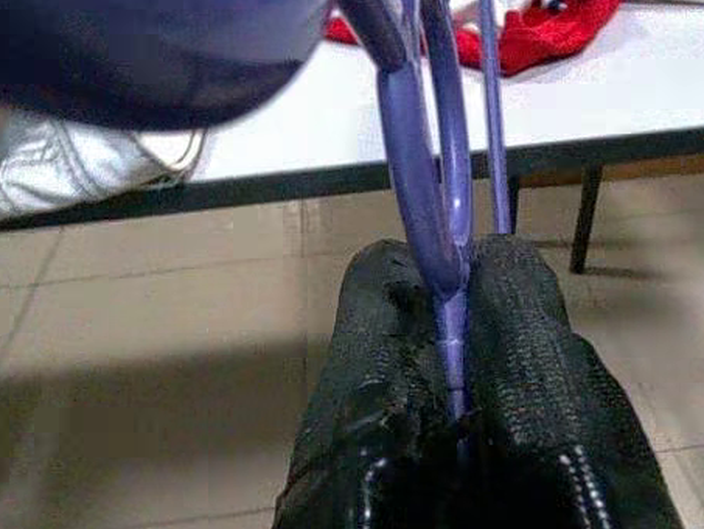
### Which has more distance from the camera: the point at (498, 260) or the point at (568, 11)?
Seen from the camera, of the point at (568, 11) and the point at (498, 260) the further one is the point at (568, 11).

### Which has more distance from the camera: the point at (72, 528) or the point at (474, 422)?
Seen from the camera, of the point at (474, 422) and the point at (72, 528) the further one is the point at (72, 528).

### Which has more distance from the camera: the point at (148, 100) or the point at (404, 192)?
Seen from the camera, of the point at (404, 192) and the point at (148, 100) the further one is the point at (404, 192).

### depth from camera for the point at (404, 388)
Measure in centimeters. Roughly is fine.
From the viewpoint of this photo, the point at (404, 388) is 6 centimetres away.

